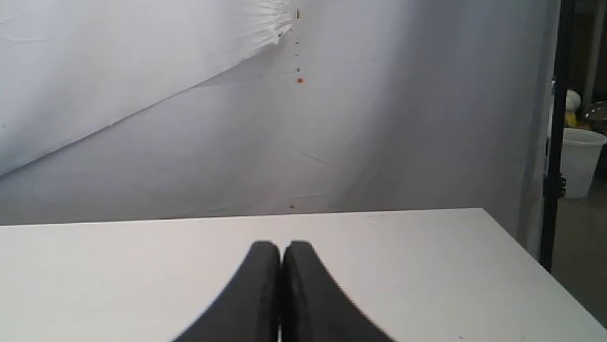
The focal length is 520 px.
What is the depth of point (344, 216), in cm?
70.6
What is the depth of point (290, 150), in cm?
98.1
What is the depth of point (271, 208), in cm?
101.7
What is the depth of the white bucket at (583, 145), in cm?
250.4
